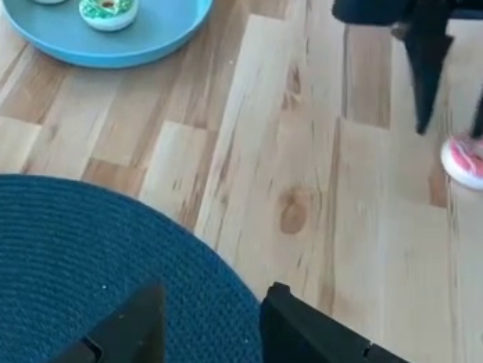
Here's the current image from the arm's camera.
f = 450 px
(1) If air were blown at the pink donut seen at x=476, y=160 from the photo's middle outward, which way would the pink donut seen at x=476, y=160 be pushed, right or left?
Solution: Right.
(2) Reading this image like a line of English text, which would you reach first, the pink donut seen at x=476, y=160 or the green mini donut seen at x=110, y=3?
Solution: The green mini donut.
